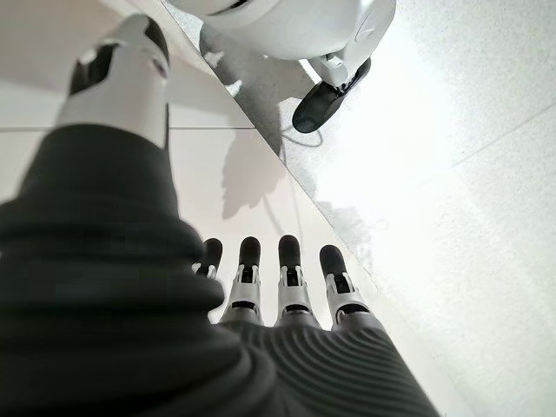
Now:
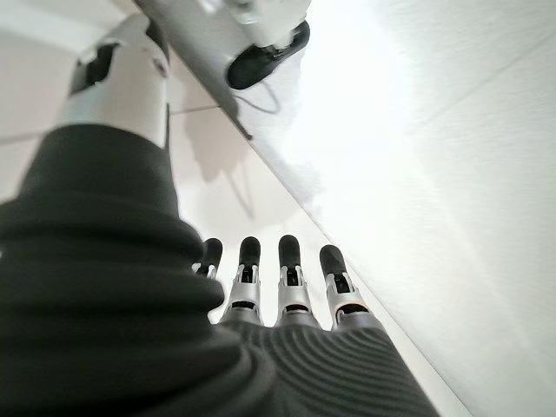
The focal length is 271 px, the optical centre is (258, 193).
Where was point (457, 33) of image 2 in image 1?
[520, 62]
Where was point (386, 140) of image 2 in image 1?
[439, 173]
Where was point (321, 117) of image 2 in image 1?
[364, 147]
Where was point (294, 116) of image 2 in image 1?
[335, 146]
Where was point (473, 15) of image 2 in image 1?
[538, 43]
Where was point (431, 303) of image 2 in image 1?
[500, 370]
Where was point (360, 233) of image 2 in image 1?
[410, 276]
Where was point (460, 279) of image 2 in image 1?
[538, 343]
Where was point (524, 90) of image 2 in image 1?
out of view
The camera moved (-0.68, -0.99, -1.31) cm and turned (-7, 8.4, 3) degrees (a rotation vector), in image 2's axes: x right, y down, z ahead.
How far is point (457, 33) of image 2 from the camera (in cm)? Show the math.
Match in image 1: (520, 62)
Lens distortion: too large to triangulate
Depth by eye ~ 52.8 cm
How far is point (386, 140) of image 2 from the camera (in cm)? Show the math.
Match in image 1: (439, 173)
Lens distortion: small
Corrected for the turn = (439, 173) rotated by (7, -8.4, -3) degrees = (387, 134)
Disparity in y = 134 - 140 = -6 px, too small to triangulate
Depth by eye ~ 60.2 cm
